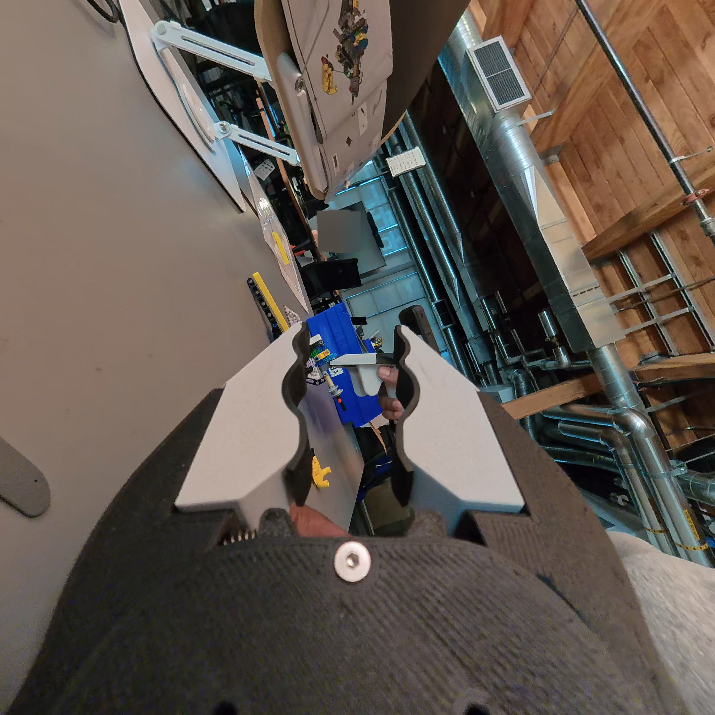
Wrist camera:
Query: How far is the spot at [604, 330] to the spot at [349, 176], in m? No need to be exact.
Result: It comes to 2.88 metres.
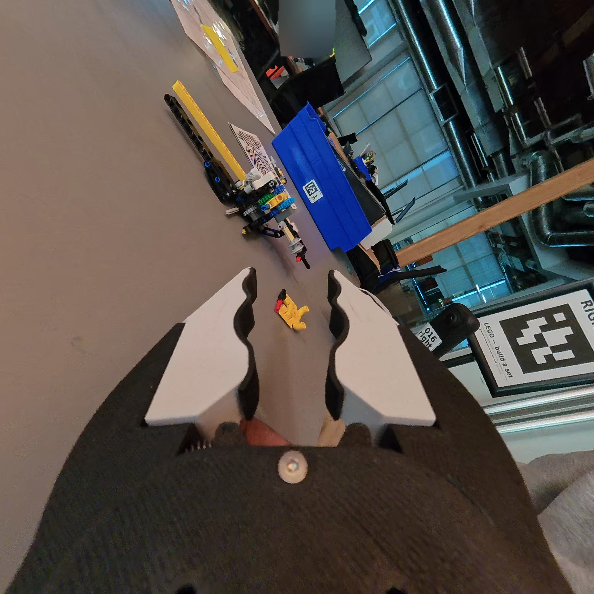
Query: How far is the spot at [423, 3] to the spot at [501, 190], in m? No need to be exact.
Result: It comes to 3.32 metres.
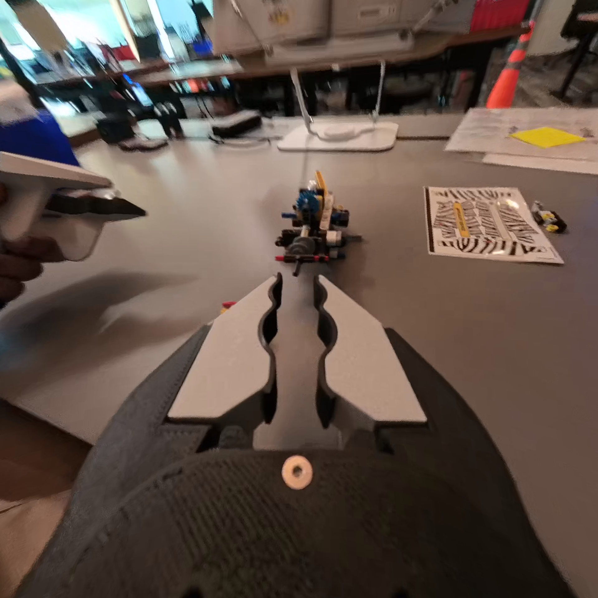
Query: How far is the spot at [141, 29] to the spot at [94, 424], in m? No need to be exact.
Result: It comes to 7.11 metres.
